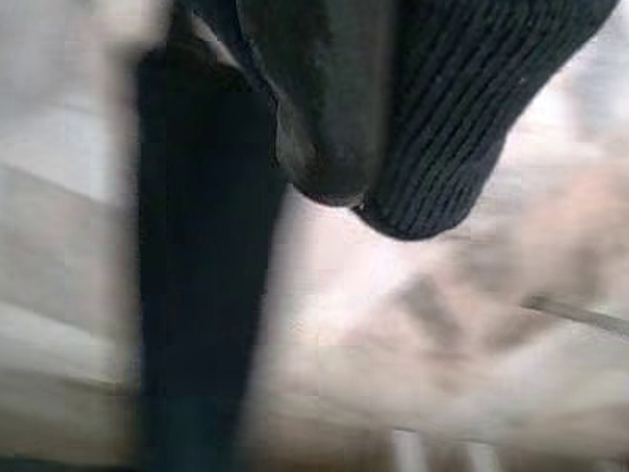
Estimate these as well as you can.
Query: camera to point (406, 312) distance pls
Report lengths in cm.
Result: 107.0
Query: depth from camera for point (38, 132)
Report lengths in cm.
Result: 86.0
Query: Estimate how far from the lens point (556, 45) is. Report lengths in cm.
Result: 6.4
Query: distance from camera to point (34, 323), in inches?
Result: 40.3
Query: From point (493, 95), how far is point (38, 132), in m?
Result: 0.886
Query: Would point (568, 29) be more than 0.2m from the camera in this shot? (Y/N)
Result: N
